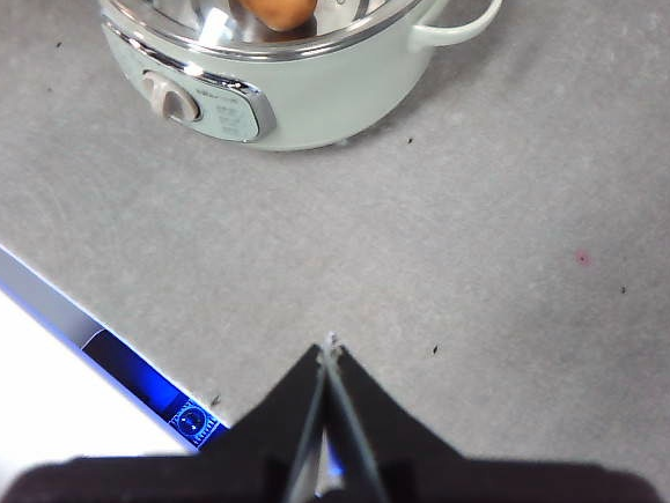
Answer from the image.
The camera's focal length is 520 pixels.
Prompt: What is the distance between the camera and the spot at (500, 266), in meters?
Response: It's roughly 0.399 m from the lens.

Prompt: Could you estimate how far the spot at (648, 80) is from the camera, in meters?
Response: The camera is 0.438 m from the spot at (648, 80).

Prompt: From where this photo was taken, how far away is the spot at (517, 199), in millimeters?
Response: Maybe 412 mm.

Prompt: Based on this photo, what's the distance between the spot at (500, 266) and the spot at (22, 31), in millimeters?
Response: The distance is about 436 mm.

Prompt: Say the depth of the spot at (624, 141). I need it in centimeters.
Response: It's roughly 42.4 cm from the lens.

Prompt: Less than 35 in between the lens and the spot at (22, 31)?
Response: yes

